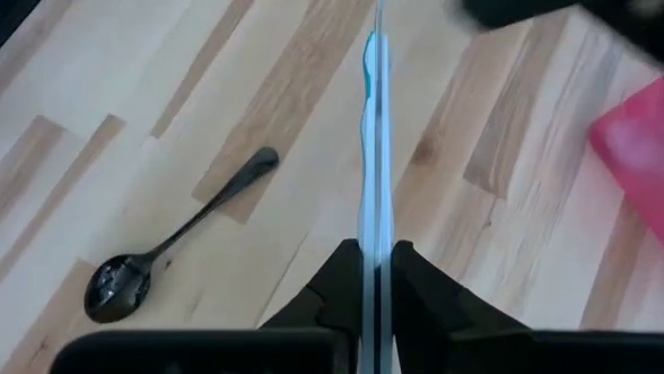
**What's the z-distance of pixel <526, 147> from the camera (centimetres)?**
~30.3 centimetres.

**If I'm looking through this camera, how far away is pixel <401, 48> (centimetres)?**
~31.4 centimetres.

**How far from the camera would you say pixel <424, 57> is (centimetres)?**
~31.4 centimetres.

